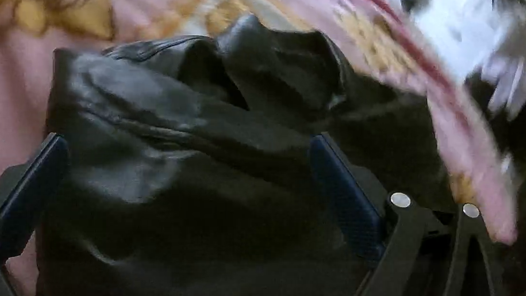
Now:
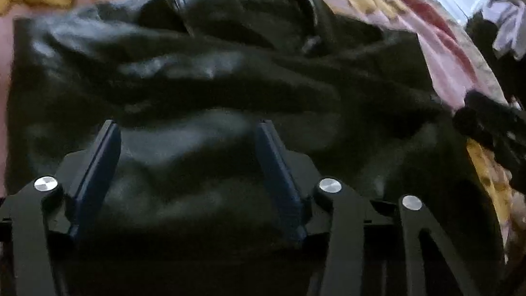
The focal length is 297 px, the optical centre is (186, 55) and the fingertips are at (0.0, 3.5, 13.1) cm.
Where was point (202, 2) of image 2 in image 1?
[242, 52]
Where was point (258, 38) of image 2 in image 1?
[291, 91]
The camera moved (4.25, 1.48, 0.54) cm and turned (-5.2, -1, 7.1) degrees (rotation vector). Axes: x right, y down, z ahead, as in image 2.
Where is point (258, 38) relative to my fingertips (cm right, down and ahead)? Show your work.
In image 1: (291, 91)
Lens distortion: too large to triangulate
Depth by eye ≈ 26.0 cm
Right of the camera ≈ 6.5 cm
Down from the camera ≈ -1.5 cm
Offset = (right, down, depth) - fingertips = (6.5, -1.5, 26.0) - (0.0, 3.5, 13.1) = (6.5, -5.0, 12.9) cm
Between the fingers? no
